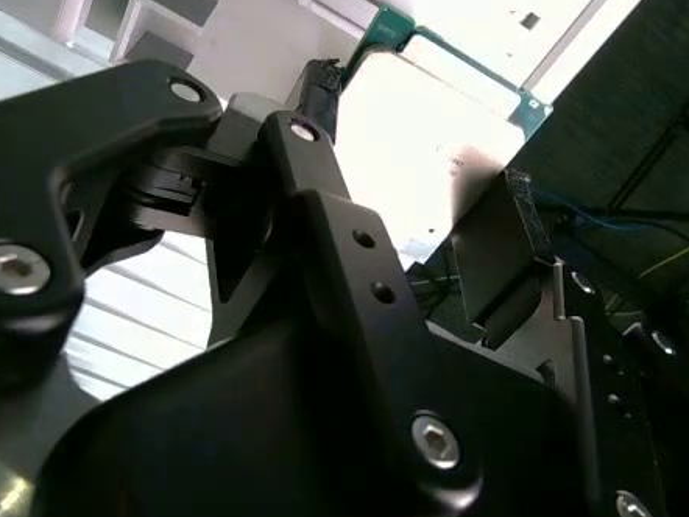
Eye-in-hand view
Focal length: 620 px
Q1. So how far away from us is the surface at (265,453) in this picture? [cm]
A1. 6.6 centimetres

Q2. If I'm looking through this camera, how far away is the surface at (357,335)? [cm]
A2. 7.4 centimetres

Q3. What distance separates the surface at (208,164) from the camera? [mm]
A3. 106 millimetres

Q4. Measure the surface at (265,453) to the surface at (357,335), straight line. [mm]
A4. 17 millimetres

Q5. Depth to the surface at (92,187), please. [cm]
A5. 8.8 centimetres

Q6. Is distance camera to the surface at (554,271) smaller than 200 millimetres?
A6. Yes

